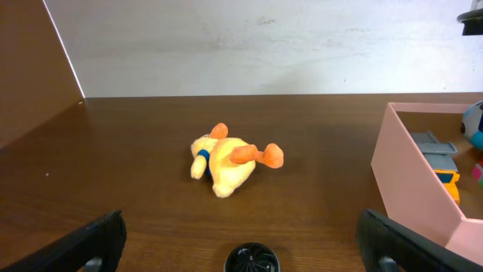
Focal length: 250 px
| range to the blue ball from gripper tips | 12.6in. |
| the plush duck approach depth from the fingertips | 8.2in. |
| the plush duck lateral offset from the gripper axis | Left: 0.9in. |
